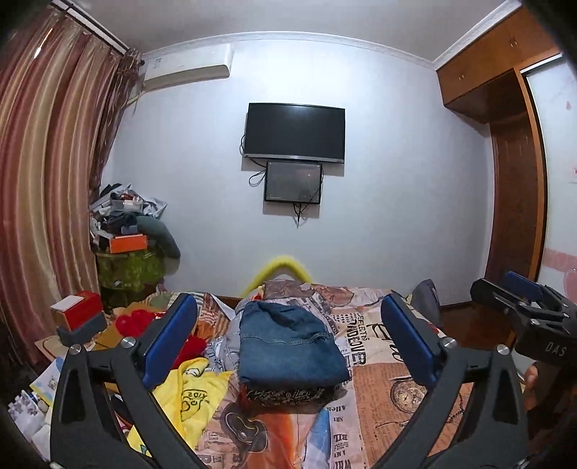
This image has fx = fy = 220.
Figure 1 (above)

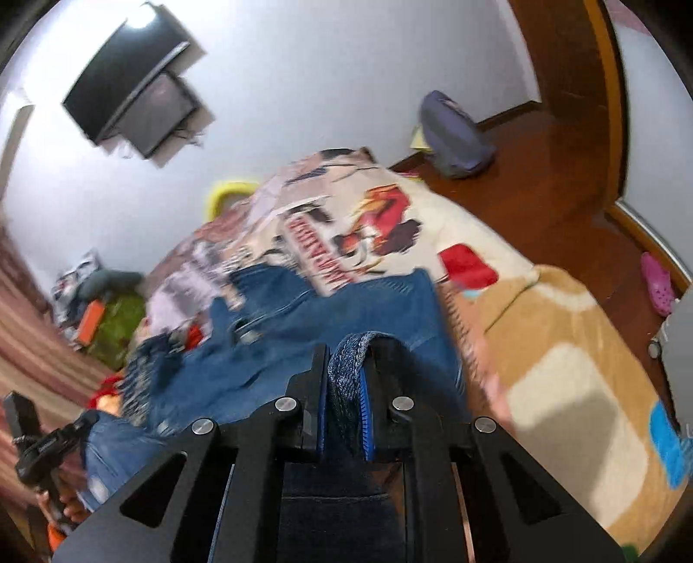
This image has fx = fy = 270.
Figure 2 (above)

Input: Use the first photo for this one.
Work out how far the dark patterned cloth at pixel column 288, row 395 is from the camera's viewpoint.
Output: Around 0.39m
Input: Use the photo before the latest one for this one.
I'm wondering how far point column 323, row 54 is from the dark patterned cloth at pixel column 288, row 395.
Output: Around 2.15m
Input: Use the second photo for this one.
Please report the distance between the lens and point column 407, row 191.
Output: Around 0.48m
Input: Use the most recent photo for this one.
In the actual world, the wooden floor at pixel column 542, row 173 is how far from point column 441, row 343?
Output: Around 1.25m
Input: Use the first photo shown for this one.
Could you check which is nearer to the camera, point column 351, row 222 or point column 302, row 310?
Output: Point column 302, row 310
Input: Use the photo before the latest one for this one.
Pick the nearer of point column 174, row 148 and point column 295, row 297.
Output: Point column 295, row 297
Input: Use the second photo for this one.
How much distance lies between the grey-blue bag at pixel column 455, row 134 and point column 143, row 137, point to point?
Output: Around 1.51m
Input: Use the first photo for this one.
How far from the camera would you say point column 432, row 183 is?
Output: Around 1.58m
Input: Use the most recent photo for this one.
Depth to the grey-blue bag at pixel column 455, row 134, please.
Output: Around 1.05m
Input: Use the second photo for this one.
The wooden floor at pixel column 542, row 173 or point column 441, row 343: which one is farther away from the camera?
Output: The wooden floor at pixel column 542, row 173
